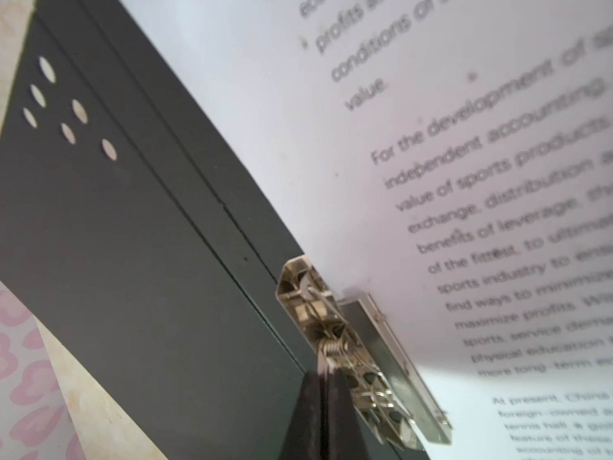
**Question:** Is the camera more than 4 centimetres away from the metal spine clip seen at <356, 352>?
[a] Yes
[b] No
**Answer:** [a]

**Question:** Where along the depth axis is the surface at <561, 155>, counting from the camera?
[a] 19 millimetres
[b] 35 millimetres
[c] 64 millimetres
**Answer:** [c]

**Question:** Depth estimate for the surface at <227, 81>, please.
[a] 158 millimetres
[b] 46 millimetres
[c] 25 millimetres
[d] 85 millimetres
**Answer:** [d]

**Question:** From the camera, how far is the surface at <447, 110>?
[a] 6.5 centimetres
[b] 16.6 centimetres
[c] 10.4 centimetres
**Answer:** [a]

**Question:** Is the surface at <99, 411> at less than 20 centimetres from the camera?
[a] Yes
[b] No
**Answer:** [b]

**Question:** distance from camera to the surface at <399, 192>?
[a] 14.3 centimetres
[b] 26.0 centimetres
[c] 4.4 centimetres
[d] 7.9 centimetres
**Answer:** [d]

